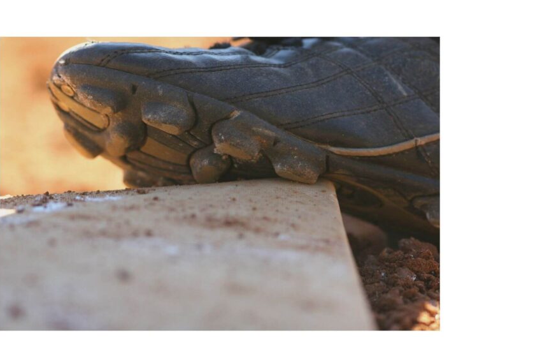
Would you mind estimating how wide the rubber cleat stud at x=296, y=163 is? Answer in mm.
My estimate is 12 millimeters.
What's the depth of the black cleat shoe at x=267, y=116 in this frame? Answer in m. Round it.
Somewhere near 0.30 meters.
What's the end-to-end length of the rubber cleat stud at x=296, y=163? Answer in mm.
Around 24 millimeters long.
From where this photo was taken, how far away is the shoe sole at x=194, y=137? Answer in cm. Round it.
Its depth is about 31 centimeters.
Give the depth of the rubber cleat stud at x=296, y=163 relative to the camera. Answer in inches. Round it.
I'd say 12 inches.
